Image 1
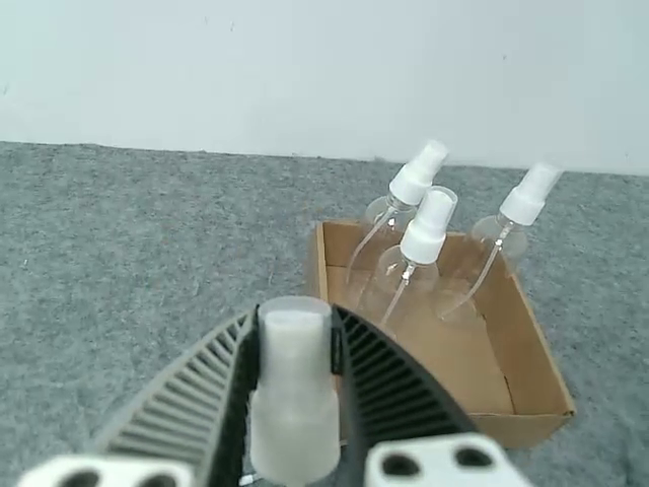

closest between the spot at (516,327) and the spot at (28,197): the spot at (516,327)
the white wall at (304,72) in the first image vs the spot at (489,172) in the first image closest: the white wall at (304,72) in the first image
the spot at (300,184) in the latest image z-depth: 23 in
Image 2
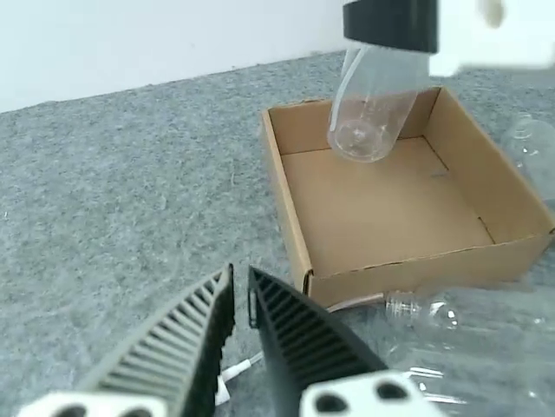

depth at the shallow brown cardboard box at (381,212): 14 in
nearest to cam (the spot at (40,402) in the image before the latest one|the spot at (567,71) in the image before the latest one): the spot at (40,402) in the image before the latest one
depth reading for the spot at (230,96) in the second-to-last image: 21 in
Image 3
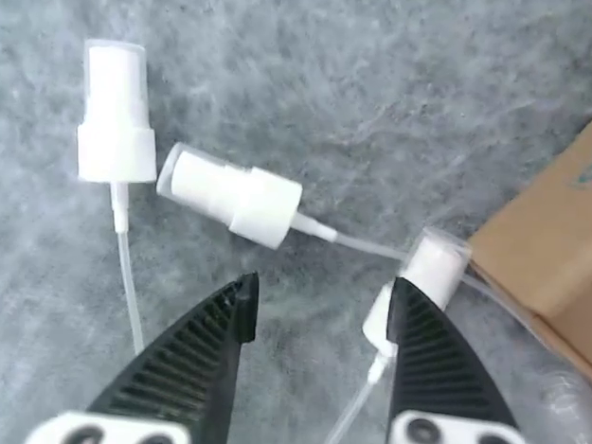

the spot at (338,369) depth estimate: 7 in
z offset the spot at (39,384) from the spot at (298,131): 1 in
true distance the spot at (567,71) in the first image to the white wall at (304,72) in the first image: 12 in
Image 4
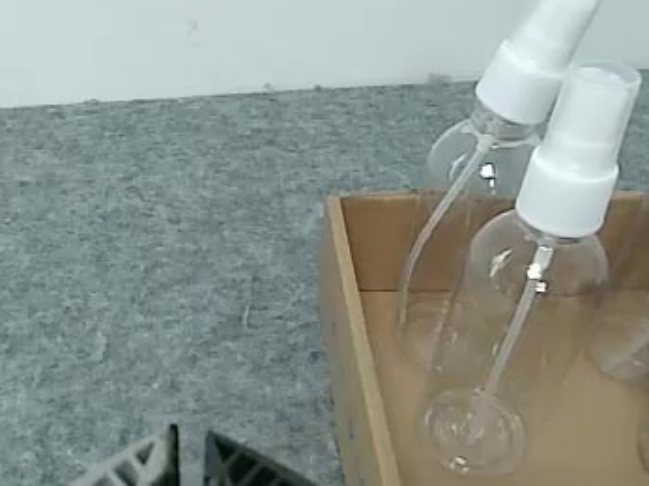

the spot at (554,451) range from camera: 13 in
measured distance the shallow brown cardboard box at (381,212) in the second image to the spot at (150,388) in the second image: 12 in
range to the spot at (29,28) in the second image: 18 in
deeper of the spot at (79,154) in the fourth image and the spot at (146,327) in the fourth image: the spot at (79,154) in the fourth image
